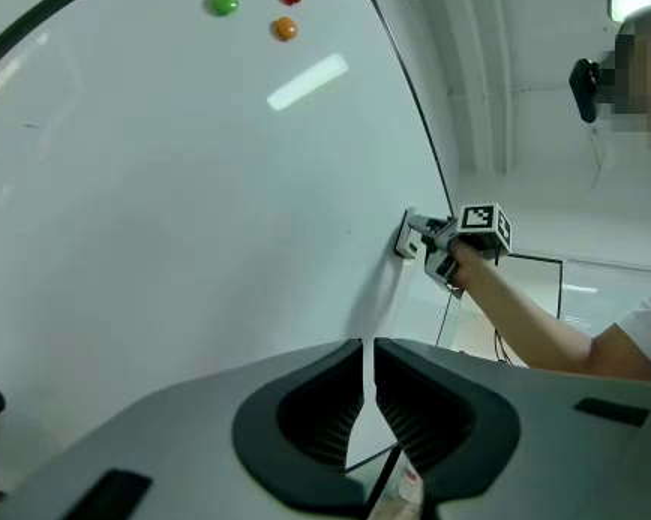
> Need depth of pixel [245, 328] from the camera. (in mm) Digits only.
248
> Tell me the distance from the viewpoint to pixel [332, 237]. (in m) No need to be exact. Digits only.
0.32
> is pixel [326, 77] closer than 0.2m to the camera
no
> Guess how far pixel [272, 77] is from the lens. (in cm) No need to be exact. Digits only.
21
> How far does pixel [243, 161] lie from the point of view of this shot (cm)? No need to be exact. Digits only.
21
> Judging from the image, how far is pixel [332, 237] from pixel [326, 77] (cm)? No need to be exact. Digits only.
23
